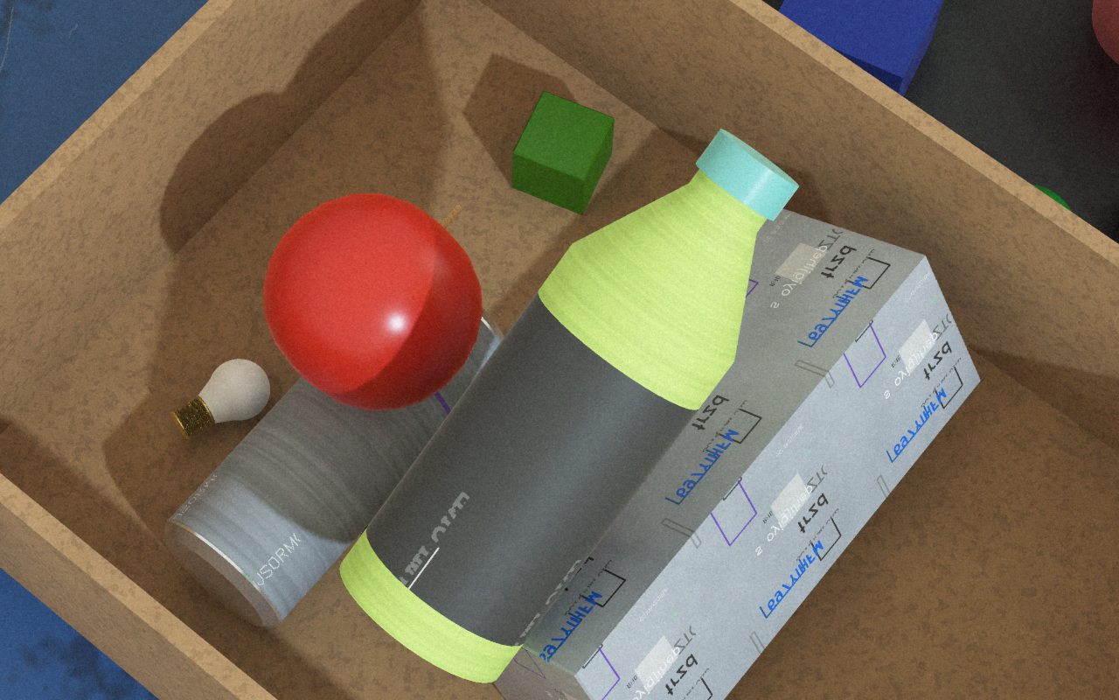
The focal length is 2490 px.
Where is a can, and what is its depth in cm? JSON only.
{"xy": [303, 491], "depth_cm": 85.6}
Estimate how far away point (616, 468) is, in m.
0.76
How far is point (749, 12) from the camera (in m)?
0.86
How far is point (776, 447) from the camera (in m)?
0.82
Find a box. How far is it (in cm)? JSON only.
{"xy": [761, 474], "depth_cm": 82.2}
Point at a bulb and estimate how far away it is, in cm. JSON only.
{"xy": [225, 397], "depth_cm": 90.4}
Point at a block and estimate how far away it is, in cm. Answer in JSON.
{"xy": [562, 152], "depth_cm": 93.6}
